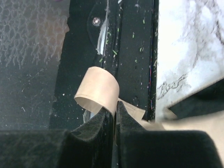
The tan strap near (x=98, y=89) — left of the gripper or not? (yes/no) Yes
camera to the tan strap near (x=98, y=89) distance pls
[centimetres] ~12.7 cm
